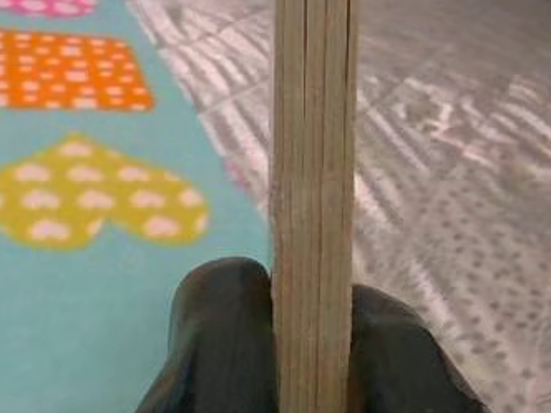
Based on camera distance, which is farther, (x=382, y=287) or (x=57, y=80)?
(x=57, y=80)

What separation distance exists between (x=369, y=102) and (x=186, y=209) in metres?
0.295

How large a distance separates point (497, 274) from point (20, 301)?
30.4 centimetres

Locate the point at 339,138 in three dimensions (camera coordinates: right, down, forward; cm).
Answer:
(0.7, -0.7, 7.2)

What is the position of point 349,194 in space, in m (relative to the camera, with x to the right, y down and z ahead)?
(0.008, -0.001, 0.070)

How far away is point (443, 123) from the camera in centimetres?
65.9

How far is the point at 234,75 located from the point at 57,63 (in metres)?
0.158

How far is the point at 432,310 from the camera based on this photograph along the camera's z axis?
0.399 m

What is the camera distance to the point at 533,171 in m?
0.622

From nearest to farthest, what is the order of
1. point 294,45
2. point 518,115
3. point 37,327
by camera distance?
point 294,45, point 37,327, point 518,115

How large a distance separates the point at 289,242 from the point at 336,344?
12 mm

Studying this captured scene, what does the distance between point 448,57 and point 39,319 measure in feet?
2.223

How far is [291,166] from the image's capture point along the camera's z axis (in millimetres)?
73

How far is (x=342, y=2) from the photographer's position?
7.3 centimetres

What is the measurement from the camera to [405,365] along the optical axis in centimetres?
6.7

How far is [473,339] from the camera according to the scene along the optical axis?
0.386 metres

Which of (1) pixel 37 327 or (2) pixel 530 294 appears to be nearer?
(1) pixel 37 327

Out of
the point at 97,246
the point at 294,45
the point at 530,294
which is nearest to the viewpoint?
the point at 294,45

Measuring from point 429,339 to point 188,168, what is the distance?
394 mm

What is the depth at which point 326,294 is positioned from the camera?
0.070 meters

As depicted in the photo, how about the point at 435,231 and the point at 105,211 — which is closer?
the point at 105,211

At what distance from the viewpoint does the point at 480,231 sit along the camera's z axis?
1.634 feet

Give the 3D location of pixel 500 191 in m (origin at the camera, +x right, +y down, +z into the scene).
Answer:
(0.186, -0.011, 0.567)
